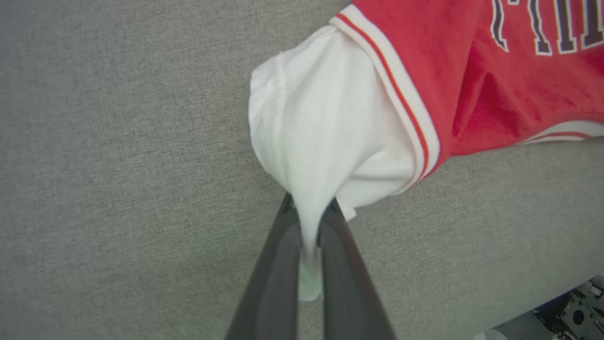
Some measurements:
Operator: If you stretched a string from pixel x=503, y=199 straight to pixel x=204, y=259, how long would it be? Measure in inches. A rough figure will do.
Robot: 8 in.
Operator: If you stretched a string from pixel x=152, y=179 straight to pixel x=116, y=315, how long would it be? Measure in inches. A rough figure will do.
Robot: 3 in.
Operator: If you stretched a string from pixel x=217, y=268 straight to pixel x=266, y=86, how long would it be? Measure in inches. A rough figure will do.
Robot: 4 in.
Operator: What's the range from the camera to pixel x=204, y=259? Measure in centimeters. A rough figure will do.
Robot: 13 cm.
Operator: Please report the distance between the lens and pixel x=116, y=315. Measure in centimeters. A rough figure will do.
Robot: 13 cm.
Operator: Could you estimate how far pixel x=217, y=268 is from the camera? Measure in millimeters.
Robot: 132 mm.
